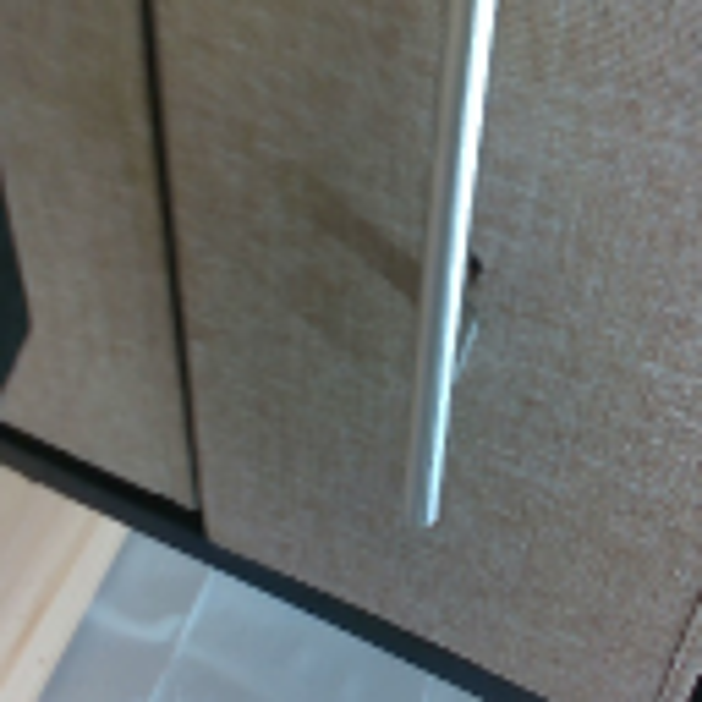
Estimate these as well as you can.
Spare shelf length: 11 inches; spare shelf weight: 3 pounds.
Would you say point (222, 501) lies more than 56 cm from where the camera is? Yes or no?
Answer: no
Compute the norm of the vector from point (222, 501) to the silver handle @ (452, 260). [centimetres]
Answer: around 16.5 cm
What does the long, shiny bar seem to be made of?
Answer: It seems to be made of metal.
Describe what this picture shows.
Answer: A tilted, slightly blurry close-up shows brownish, woven-textured cabinet-like panels with a long silver bar handle, above a dark base strip and a floor that is partly grey tile and partly pale wood.
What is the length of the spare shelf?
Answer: The spare shelf is 11 inches long.
Distance of point (79, 63) relative to point (227, 211) in centimetres?
Answer: around 6.4 cm
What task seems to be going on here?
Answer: It may be that a door or drawer is about to be opened by its handle, but nothing is gripping it in view.
Give the depth of the silver handle @ (452, 260) relative to the camera. [centimetres]
Answer: around 16.8 cm
